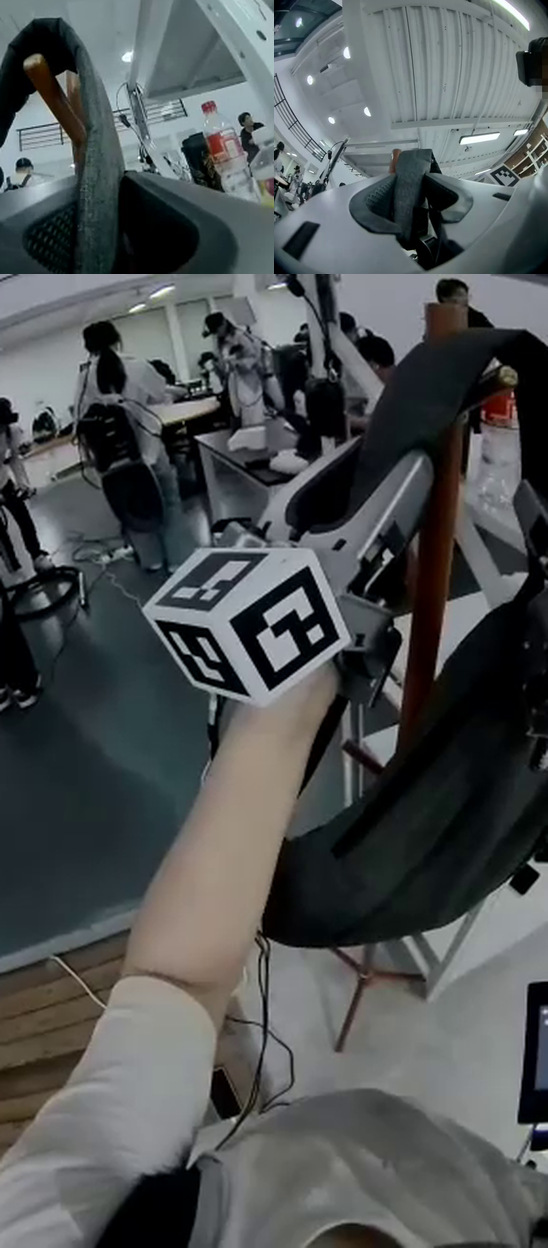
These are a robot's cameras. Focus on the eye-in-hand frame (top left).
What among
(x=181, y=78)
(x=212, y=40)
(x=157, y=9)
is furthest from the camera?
(x=181, y=78)

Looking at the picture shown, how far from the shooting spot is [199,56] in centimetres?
53.3

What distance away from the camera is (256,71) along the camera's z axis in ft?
0.393

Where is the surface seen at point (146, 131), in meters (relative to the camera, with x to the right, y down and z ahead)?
(0.032, -0.019, 0.668)

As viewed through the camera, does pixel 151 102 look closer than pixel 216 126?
No

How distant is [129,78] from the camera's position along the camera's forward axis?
2.086ft

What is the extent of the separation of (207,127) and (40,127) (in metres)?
5.924

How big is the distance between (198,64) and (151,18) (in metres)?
0.269

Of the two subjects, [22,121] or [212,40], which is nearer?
[212,40]

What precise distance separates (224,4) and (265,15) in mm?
37

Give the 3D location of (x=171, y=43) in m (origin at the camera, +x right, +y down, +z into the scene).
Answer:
(0.083, -0.209, 0.409)

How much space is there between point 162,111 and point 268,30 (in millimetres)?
4954

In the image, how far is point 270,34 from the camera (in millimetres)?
117

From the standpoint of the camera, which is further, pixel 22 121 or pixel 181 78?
pixel 22 121

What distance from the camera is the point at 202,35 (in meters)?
0.422

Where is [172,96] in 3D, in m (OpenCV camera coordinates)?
(0.138, -0.151, 0.739)

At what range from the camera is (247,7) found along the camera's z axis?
12.2 cm

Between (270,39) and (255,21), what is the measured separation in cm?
1.9

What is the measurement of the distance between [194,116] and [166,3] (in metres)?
4.919

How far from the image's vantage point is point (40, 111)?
560.4cm

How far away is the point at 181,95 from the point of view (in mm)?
749

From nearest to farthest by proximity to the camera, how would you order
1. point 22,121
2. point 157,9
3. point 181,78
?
point 157,9 < point 181,78 < point 22,121

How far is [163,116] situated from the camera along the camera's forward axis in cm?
498.2
